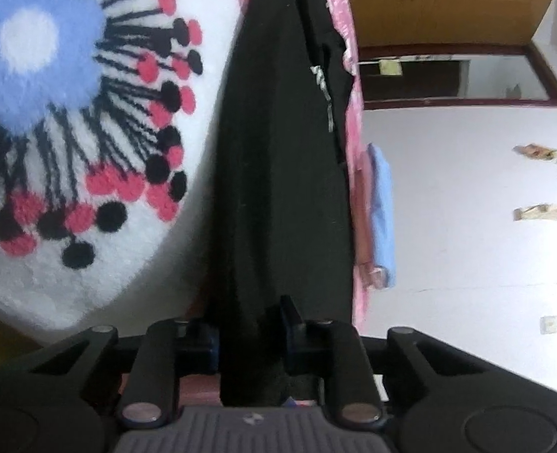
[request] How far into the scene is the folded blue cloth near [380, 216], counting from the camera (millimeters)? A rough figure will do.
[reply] Looks like 779 millimetres.
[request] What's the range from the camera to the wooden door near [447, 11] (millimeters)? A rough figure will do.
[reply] Looks like 2124 millimetres.
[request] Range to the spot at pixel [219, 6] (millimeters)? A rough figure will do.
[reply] It's about 138 millimetres away.
